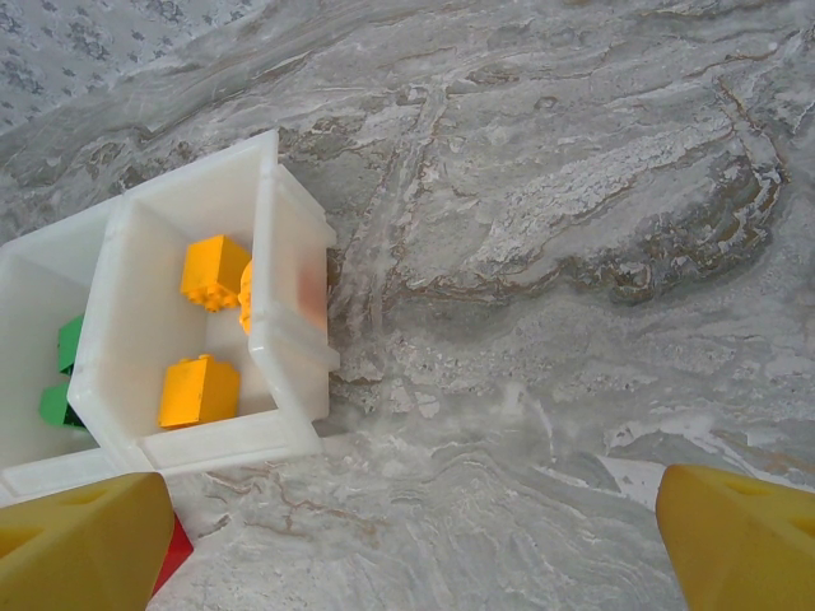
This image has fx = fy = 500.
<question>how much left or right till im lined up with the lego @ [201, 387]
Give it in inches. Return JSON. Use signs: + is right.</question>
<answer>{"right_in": -4.8}</answer>
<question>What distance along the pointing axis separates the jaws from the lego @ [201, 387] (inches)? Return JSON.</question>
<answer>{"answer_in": 6.9}</answer>
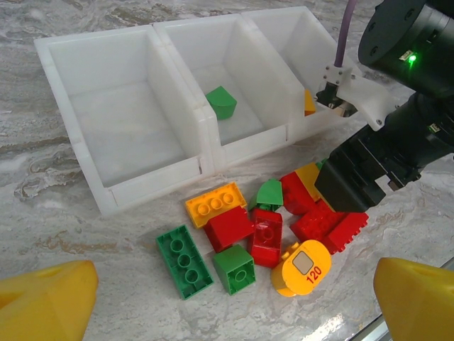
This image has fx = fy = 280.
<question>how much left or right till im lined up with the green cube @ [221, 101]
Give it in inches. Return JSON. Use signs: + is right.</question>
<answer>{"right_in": -0.6}</answer>
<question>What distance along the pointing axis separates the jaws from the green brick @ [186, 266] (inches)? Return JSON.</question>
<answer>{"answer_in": 5.0}</answer>
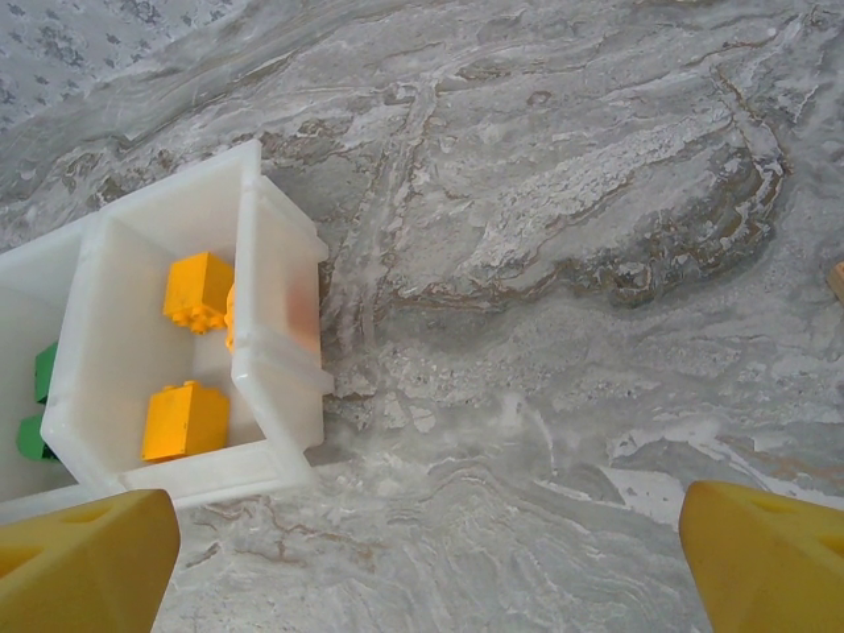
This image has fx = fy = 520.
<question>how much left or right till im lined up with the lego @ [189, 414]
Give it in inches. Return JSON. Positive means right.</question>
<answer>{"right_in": -5.1}</answer>
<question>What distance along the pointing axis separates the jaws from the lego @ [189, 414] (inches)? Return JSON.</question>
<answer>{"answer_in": 6.5}</answer>
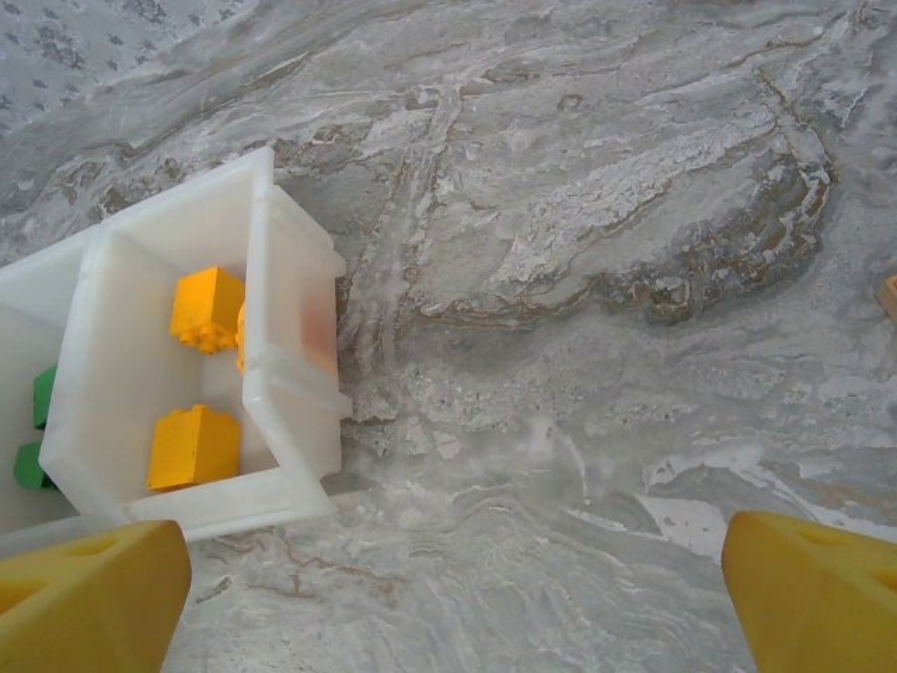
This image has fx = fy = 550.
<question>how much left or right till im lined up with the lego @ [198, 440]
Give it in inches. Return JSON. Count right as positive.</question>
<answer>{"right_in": -5.2}</answer>
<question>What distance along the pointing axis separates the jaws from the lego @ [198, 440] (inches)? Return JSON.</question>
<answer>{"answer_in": 6.5}</answer>
